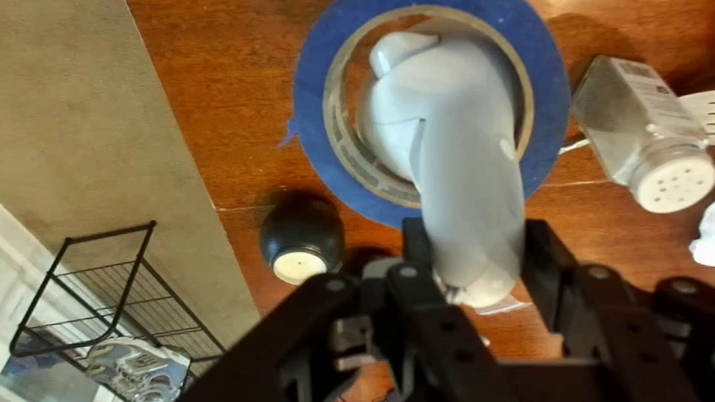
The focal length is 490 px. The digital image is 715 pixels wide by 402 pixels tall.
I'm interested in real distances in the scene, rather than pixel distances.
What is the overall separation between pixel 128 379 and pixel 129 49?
0.897 m

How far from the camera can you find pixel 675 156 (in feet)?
0.812

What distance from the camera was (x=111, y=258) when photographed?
5.243 ft

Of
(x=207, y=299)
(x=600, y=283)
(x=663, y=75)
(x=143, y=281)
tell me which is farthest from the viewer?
(x=207, y=299)

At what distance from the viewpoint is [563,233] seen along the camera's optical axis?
43.9 centimetres

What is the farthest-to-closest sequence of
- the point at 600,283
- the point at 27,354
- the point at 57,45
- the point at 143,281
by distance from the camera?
1. the point at 143,281
2. the point at 27,354
3. the point at 57,45
4. the point at 600,283

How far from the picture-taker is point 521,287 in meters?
0.485

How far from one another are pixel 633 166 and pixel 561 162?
11.5cm

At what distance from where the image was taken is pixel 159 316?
68.96 inches

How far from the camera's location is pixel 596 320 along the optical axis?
0.101 m

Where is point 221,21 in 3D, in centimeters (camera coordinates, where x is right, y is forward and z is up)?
(-8.1, 29.8, 10.8)

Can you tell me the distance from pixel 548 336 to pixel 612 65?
1.186ft

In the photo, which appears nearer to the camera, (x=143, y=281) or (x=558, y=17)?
(x=558, y=17)

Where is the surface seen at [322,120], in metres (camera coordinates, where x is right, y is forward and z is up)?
(-0.014, 0.194, 0.032)

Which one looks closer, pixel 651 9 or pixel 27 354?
pixel 651 9

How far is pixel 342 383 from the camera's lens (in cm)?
12.1

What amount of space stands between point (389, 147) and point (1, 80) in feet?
4.290

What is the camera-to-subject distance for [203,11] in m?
0.294

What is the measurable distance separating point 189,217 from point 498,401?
58.84 inches

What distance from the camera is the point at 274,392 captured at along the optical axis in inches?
3.45

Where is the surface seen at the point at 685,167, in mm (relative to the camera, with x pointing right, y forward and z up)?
(171, 248, 17)

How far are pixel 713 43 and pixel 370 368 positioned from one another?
1.682 feet

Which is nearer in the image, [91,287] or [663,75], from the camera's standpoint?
[663,75]
